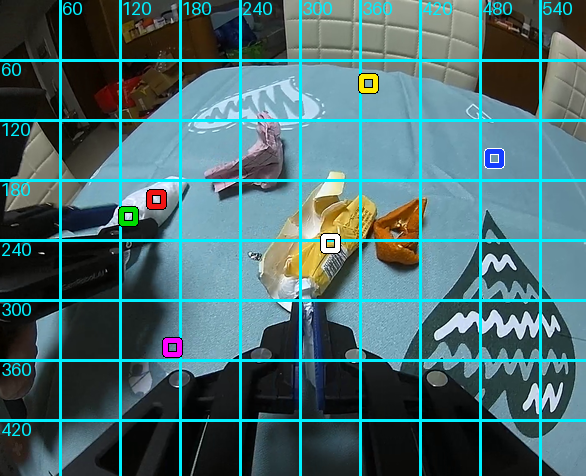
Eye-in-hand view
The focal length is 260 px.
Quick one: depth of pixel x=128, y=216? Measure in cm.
roughly 16.8 centimetres
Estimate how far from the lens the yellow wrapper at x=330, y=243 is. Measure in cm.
roughly 13.9 centimetres
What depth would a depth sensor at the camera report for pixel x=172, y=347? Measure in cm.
roughly 13.8 centimetres
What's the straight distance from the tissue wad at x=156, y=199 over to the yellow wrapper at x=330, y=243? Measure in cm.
roughly 13.8 centimetres
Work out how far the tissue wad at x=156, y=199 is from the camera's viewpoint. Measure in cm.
roughly 18.3 centimetres
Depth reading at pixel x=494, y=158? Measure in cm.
roughly 20.2 centimetres
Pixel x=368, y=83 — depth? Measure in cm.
roughly 31.1 centimetres
